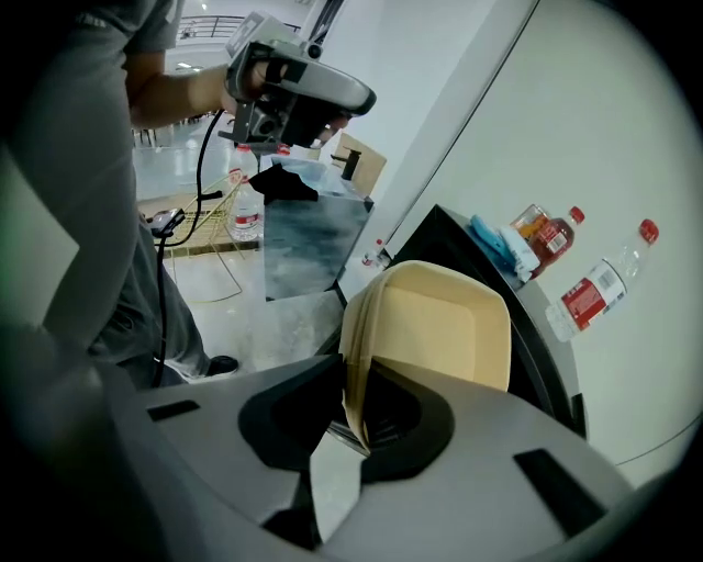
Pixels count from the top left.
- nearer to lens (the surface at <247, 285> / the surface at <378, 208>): surface at <378, 208>
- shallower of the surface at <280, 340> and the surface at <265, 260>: surface at <265, 260>
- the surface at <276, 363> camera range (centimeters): 90.6
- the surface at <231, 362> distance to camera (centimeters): 75.8
